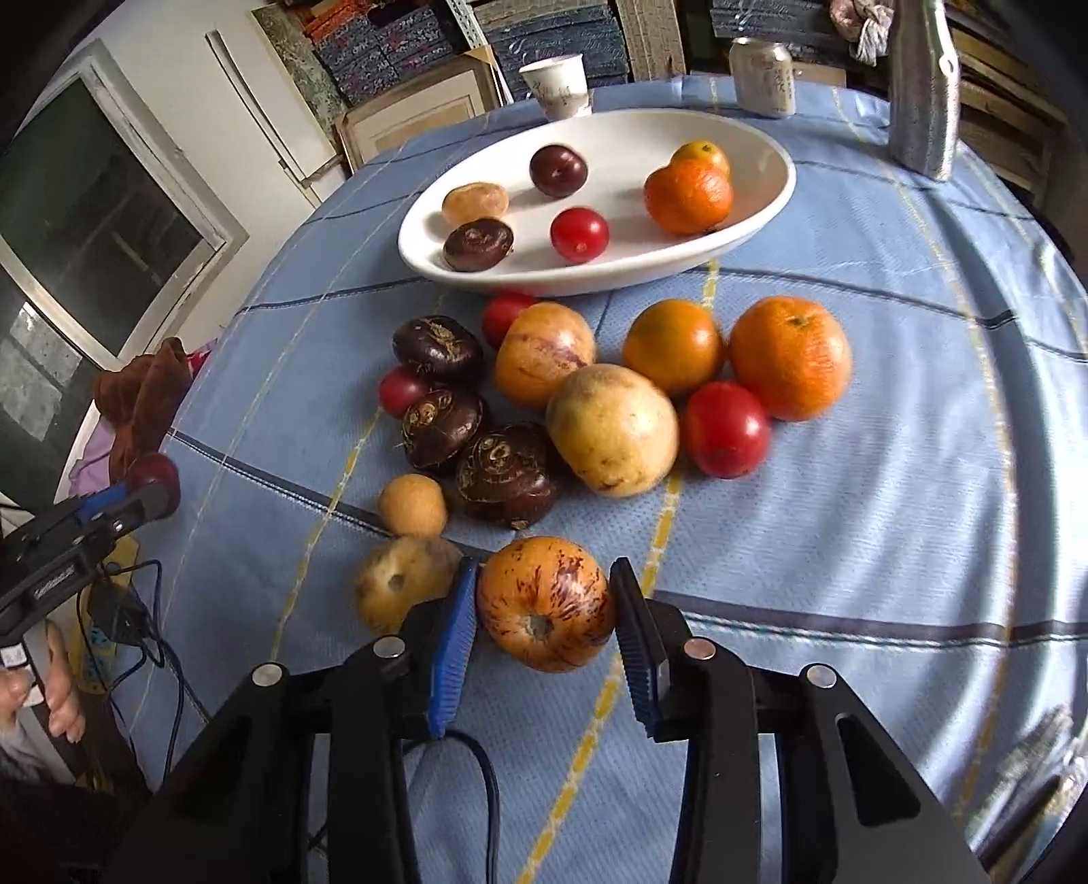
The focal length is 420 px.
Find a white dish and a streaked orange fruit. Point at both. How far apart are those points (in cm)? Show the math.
White dish: pixel (762, 205), depth ≈ 16.2 cm
Streaked orange fruit: pixel (545, 602), depth ≈ 10.4 cm
Gap across the image ≈ 19.9 cm
Depth gap = 16.2 - 10.4 = 5.8 cm
Distance = √(gap across the image² + depth gap²) = √(19.9² + 5.8²) = 20.7 cm
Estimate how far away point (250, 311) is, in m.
0.364
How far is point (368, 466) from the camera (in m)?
0.198
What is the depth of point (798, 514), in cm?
12.7
